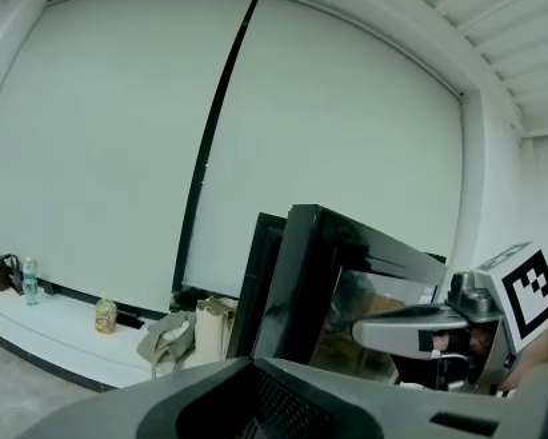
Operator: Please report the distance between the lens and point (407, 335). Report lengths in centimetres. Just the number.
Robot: 13.9
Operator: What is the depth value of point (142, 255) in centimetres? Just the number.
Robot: 82.3
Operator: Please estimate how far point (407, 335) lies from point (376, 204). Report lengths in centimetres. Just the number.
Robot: 110.3
